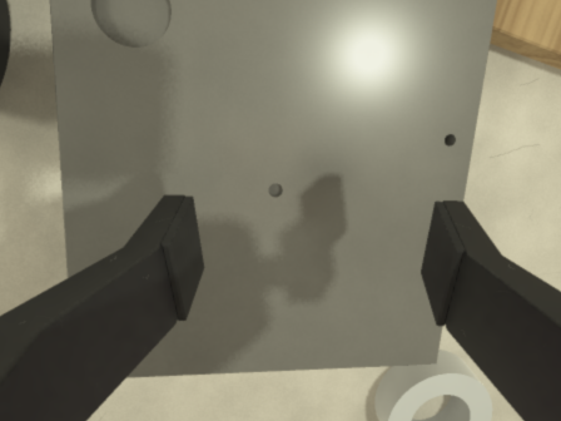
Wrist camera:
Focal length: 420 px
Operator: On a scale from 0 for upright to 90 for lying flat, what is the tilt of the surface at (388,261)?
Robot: 90°.
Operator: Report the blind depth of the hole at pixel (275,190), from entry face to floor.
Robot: 0.003 m.
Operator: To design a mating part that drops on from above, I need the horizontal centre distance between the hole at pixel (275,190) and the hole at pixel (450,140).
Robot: 0.066 m.
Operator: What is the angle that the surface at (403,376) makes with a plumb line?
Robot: 0°.
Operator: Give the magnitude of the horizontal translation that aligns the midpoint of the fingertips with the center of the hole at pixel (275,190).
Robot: 0.006 m.
